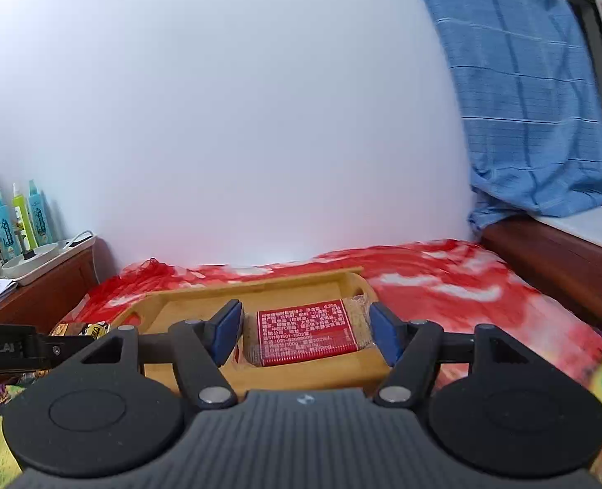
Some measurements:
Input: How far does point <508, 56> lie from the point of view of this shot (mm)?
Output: 476 mm
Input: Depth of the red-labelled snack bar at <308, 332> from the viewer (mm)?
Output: 133 mm
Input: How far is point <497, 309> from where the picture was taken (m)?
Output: 0.355 m
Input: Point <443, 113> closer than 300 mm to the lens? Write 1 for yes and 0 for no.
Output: 0
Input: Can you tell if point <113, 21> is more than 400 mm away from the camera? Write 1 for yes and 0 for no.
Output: 1
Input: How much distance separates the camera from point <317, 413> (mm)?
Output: 52 mm
